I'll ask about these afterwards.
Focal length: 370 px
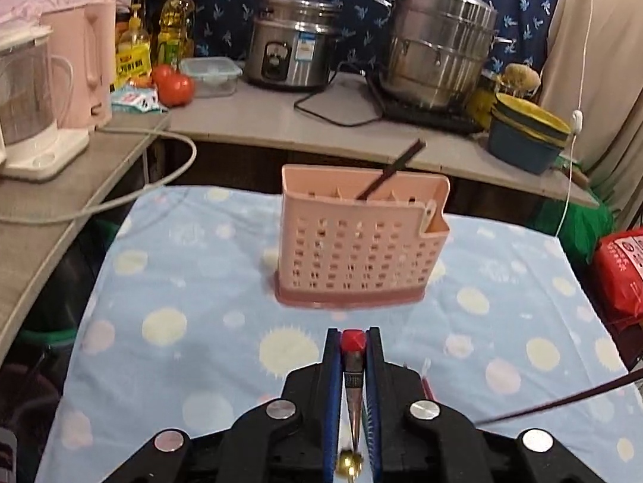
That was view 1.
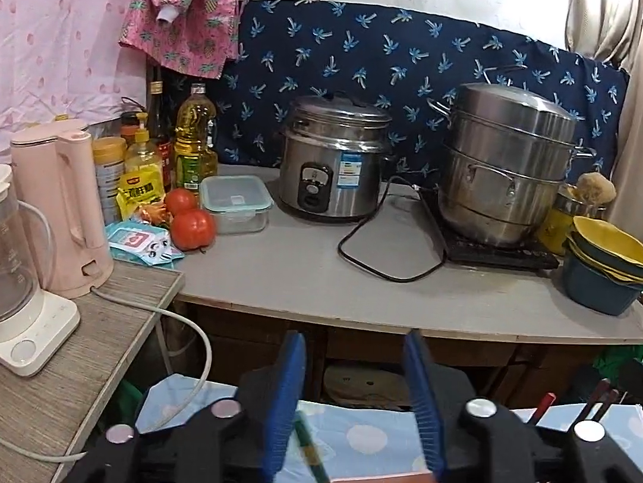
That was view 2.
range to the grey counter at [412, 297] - 63 cm
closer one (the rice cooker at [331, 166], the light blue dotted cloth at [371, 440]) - the light blue dotted cloth
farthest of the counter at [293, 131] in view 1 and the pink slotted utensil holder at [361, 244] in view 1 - the counter
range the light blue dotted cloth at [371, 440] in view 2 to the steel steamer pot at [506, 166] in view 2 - 54 cm
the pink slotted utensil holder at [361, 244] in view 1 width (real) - 18 cm
